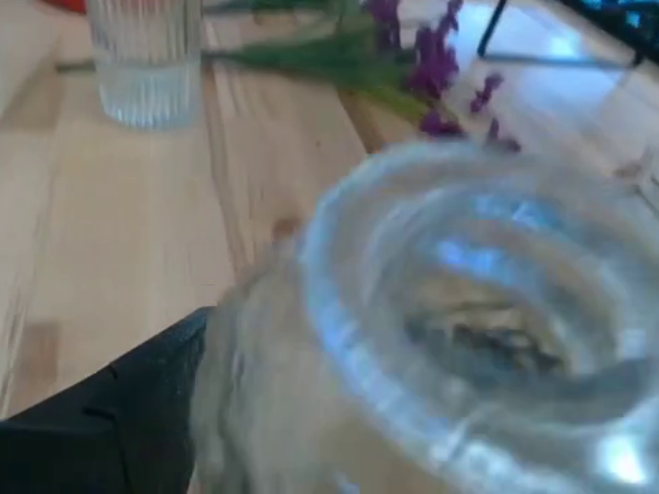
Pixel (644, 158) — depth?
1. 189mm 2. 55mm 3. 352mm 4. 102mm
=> 3
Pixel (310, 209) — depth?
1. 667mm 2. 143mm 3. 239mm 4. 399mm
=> 3
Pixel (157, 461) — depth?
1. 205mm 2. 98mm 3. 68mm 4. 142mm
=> 3
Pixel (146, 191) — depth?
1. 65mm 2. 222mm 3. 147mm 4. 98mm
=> 2
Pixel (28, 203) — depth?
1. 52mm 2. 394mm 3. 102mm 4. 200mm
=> 4
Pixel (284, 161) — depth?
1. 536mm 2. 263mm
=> 2
